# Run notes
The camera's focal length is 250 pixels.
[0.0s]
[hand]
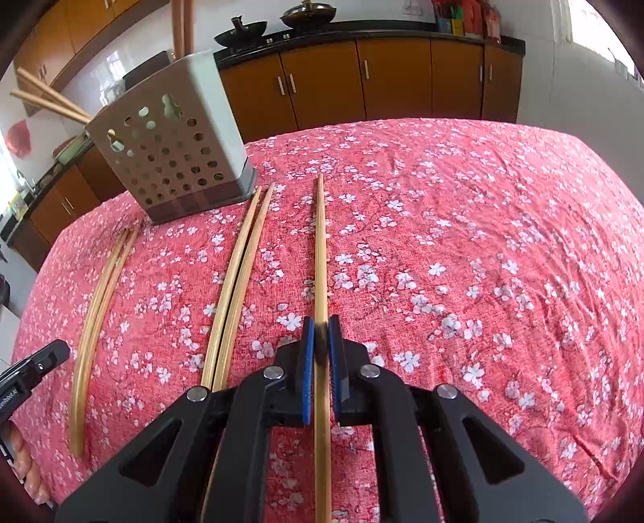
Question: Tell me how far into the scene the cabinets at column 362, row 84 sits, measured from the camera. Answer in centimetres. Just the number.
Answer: 104.9

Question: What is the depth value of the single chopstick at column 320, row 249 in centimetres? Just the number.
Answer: 16.4

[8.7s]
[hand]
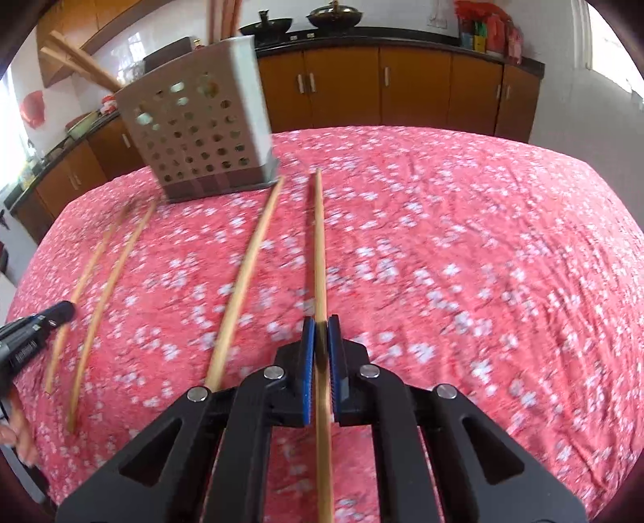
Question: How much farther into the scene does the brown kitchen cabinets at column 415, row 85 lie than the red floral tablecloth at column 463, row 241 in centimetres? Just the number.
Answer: 85.8

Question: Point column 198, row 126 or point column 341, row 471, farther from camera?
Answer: point column 198, row 126

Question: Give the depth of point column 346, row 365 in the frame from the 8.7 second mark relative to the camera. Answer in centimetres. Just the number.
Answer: 8.4

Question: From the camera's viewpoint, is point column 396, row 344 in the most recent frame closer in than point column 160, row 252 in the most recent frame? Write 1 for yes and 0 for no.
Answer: 1

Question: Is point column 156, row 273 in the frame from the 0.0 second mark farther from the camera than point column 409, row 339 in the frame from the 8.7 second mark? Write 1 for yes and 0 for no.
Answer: 1

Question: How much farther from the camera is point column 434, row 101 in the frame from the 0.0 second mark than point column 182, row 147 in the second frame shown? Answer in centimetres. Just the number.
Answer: 93.6

